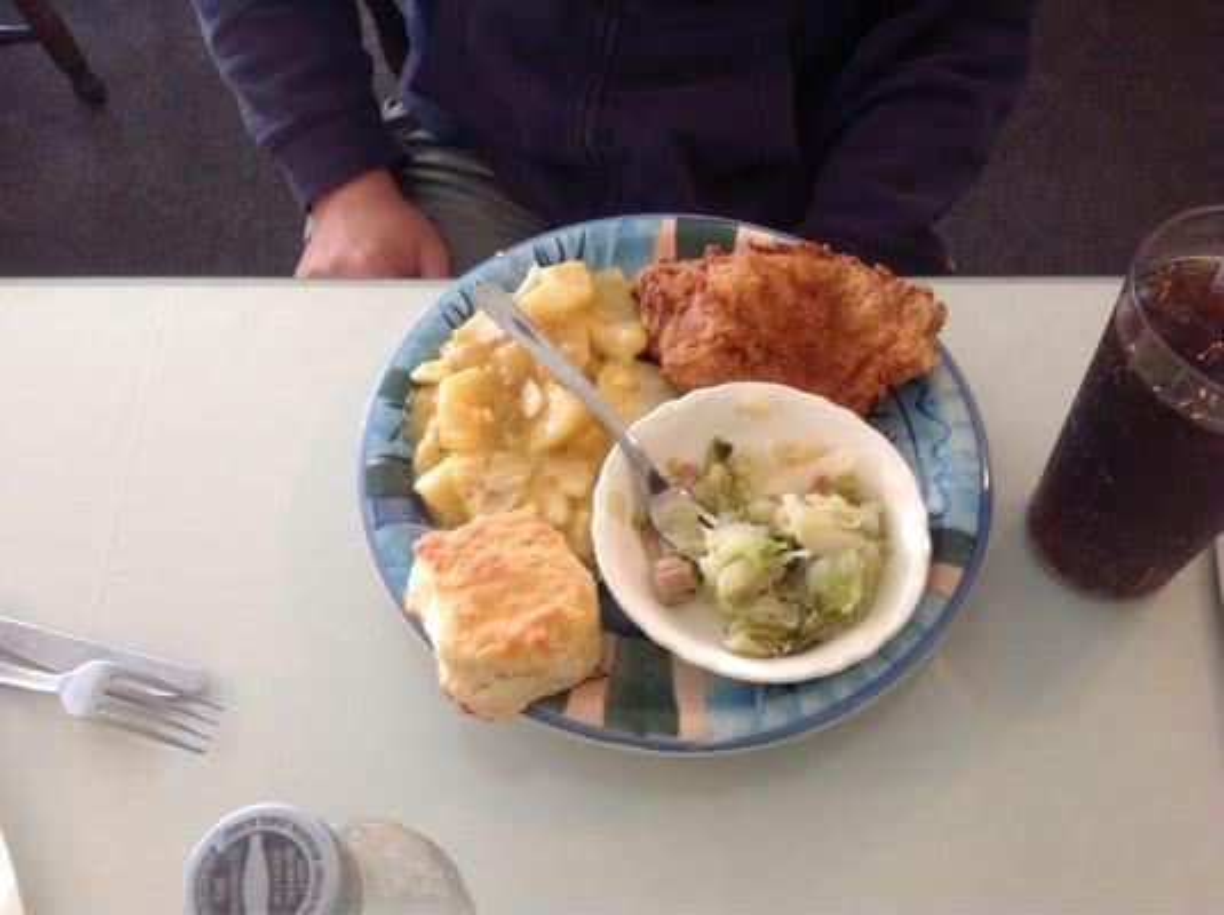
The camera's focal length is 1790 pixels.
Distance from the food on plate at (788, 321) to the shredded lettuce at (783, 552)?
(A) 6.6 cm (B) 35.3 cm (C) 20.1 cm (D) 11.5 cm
D
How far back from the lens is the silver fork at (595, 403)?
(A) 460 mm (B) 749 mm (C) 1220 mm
B
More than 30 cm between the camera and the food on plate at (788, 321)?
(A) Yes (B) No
A
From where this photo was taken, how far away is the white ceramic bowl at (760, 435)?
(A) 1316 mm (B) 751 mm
B
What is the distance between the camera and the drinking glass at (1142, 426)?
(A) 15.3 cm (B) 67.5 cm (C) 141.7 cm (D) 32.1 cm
B
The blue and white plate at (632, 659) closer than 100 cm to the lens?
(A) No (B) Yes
B
